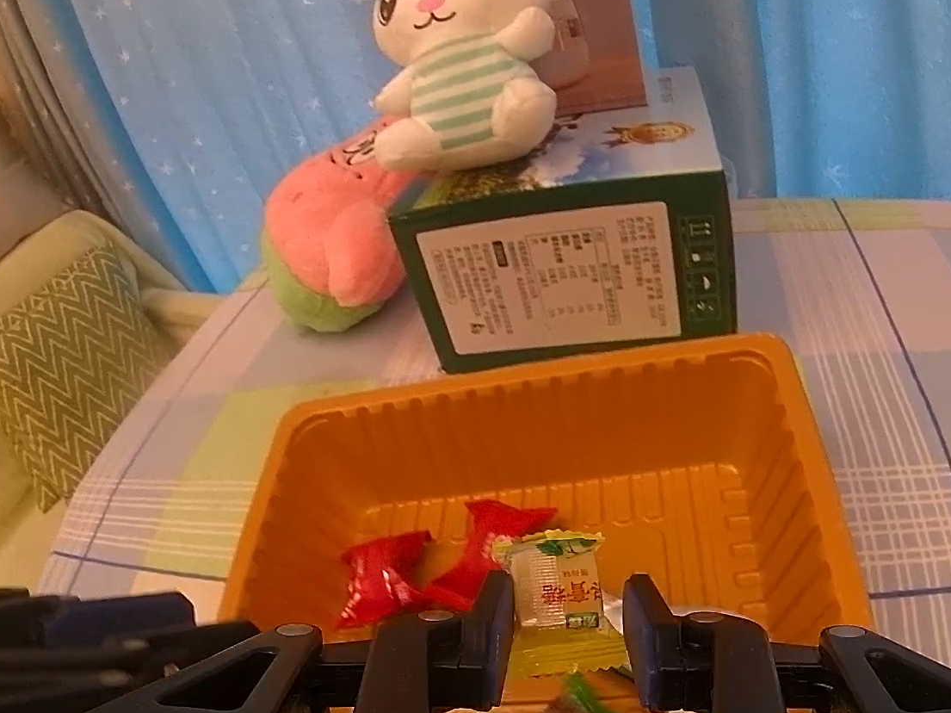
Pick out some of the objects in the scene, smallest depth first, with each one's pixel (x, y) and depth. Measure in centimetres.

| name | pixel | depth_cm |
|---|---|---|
| red candy | [379, 588] | 28.9 |
| red candy | [457, 588] | 30.2 |
| green cardboard box | [615, 232] | 35.6 |
| pink plush toy | [330, 257] | 44.2 |

